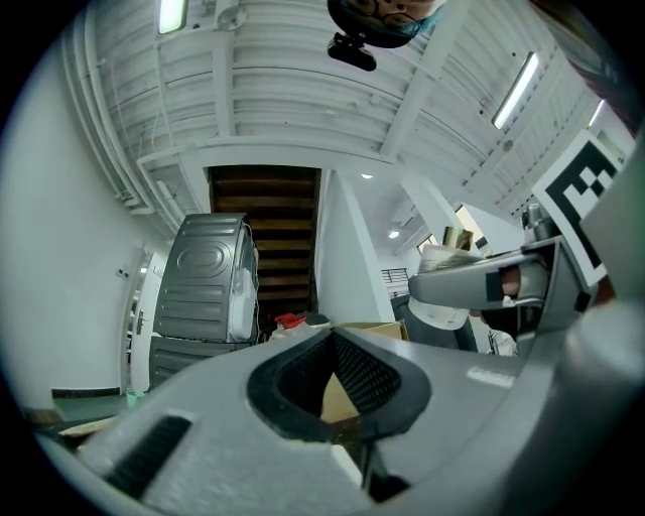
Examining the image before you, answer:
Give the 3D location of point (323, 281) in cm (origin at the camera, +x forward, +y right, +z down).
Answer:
(207.4, -5.4, 35.3)

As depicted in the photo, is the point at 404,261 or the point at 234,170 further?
the point at 404,261

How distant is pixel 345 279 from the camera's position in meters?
1.282

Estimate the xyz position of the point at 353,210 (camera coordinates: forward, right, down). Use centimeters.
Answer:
(117.2, 20.8, -36.5)

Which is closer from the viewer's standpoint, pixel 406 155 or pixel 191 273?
pixel 191 273

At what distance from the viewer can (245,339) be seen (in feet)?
2.417

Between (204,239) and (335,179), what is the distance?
4.300 ft

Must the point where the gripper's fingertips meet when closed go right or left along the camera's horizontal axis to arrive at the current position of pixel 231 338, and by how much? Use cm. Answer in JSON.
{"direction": "left", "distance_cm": 48.4}

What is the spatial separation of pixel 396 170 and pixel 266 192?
148.6 centimetres

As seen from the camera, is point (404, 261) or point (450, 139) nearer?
point (450, 139)

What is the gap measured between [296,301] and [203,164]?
2145 millimetres

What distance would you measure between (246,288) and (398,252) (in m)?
7.260

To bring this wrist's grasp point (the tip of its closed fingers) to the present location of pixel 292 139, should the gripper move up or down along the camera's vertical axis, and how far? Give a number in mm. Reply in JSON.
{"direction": "up", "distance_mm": 1067}

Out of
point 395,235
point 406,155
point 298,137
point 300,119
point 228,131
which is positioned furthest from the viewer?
point 395,235

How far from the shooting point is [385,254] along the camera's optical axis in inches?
269.10

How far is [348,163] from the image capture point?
1.389 m

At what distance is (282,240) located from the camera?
1.885 meters

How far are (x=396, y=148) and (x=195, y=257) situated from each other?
1998mm

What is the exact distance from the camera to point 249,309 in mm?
857

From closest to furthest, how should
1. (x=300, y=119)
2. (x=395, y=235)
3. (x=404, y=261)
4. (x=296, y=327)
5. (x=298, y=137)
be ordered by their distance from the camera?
1. (x=296, y=327)
2. (x=300, y=119)
3. (x=298, y=137)
4. (x=395, y=235)
5. (x=404, y=261)

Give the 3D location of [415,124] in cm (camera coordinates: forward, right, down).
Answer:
(120.2, 96.2, -143.1)

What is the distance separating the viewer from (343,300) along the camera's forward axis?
4.360 ft

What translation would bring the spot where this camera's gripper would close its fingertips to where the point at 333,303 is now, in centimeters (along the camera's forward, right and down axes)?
(151.4, 5.9, 47.1)

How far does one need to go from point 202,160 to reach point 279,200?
90.1cm

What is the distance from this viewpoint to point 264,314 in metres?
2.127

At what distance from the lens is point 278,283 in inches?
80.81

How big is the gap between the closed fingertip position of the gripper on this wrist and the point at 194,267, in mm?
972
